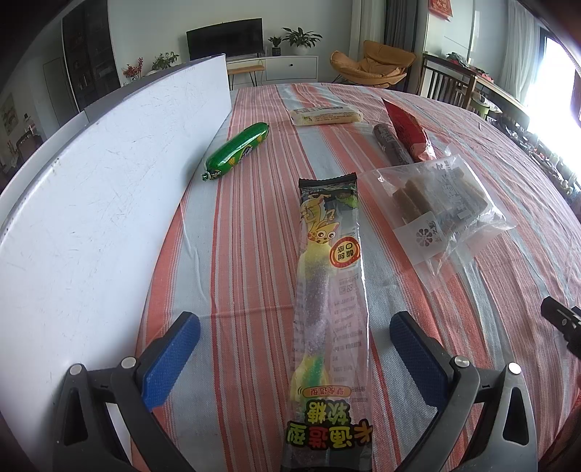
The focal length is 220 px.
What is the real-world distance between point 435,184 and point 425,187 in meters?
0.010

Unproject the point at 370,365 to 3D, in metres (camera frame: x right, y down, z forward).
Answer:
(0.039, 0.059, 0.099)

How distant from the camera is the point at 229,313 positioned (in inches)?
4.59

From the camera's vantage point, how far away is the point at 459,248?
0.466 ft

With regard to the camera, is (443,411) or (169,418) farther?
(169,418)

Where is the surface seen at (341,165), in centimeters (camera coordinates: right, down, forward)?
(4.5, -8.0, 19.9)

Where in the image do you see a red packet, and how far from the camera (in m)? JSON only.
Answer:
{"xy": [409, 131], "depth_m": 0.212}

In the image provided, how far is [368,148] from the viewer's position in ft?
0.733

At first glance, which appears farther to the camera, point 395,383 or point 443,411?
point 395,383

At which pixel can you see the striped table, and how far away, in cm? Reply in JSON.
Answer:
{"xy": [254, 204], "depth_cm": 16.7}

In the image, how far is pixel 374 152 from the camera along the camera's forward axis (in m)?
0.218

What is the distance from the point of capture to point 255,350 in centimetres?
10.5

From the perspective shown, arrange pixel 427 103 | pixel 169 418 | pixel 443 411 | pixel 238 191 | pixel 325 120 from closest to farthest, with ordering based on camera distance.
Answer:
pixel 443 411
pixel 169 418
pixel 238 191
pixel 325 120
pixel 427 103

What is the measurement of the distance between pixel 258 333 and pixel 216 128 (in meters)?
0.259

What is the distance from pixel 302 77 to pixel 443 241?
111.49 inches

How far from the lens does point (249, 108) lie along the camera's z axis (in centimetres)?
30.7

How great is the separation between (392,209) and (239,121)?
0.240 m

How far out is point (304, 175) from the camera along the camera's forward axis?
0.189 meters

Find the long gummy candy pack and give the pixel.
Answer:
(328, 290)

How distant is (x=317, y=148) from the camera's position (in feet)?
0.713

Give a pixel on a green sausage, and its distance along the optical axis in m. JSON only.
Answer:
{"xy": [235, 149], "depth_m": 0.187}

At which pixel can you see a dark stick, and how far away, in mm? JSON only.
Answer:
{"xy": [390, 144], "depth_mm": 207}

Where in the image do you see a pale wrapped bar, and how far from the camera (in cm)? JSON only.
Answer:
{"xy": [326, 116], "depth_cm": 24.8}
